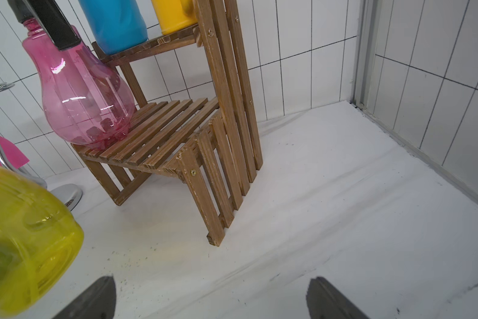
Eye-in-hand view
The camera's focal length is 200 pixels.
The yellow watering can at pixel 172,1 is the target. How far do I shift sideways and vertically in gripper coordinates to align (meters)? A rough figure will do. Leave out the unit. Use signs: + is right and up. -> -0.05, 0.15
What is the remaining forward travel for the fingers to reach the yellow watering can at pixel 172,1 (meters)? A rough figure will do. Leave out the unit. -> 0.26
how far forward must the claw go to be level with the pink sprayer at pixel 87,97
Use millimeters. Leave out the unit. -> 290
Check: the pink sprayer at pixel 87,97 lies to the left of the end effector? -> Yes.
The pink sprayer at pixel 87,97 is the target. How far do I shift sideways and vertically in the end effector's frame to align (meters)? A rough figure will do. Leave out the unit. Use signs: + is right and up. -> -0.21, 0.04
